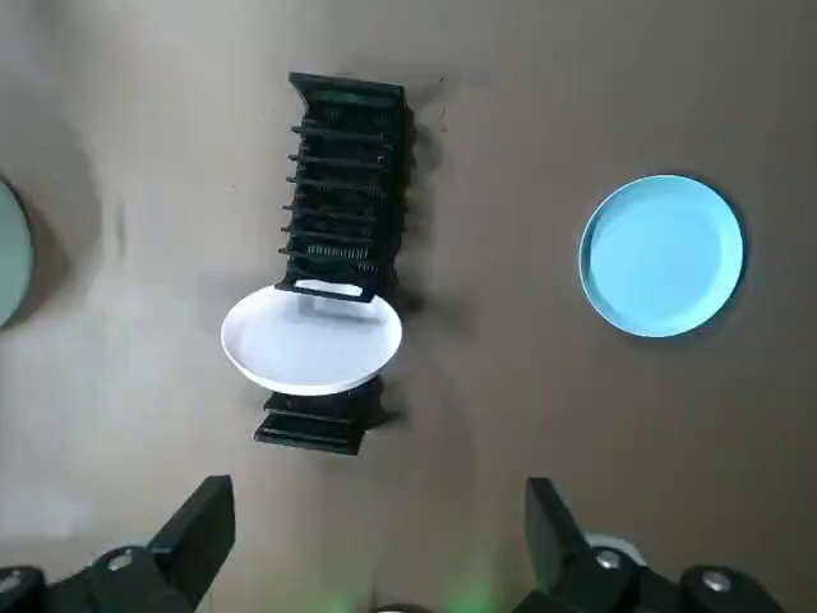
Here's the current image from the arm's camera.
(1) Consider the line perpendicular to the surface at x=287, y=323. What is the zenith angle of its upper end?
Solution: 57°
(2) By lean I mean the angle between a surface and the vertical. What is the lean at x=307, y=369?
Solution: 13°
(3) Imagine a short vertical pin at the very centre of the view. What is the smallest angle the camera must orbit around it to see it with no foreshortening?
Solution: 82°
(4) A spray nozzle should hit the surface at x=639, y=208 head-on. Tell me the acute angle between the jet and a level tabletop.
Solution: 87°
